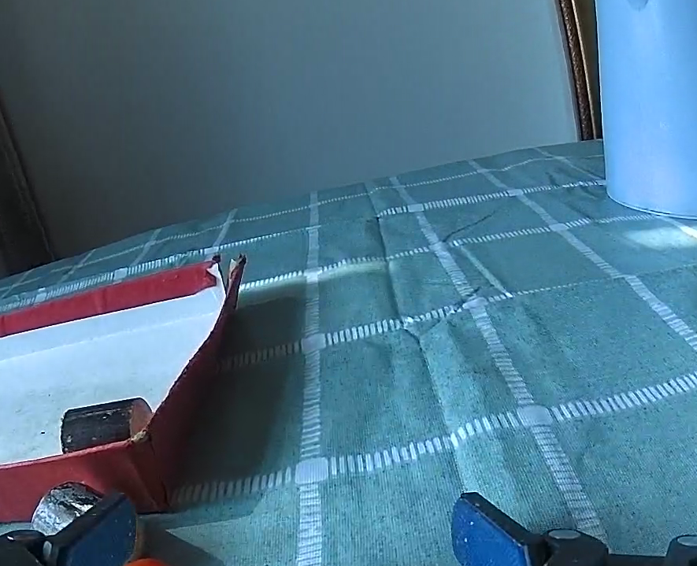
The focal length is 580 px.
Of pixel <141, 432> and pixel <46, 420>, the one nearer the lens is pixel <141, 432>.
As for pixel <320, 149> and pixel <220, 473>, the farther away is pixel <320, 149>.
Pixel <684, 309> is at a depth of 10.3 in.
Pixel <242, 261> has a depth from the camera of 14.1 in.
